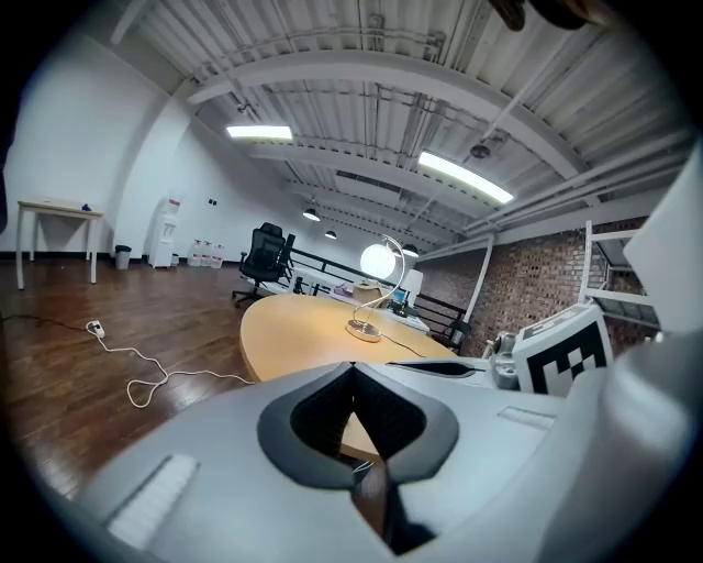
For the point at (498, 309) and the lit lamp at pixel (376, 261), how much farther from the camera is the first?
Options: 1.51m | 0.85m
1.51m
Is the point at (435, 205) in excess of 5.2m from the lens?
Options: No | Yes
No
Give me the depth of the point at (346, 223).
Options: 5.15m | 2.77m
5.15m
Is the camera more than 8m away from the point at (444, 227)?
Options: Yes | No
No
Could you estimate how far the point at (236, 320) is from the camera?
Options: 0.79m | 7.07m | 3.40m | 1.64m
1.64m
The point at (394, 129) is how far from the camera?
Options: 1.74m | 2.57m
1.74m
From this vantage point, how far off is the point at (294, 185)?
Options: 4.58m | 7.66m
4.58m
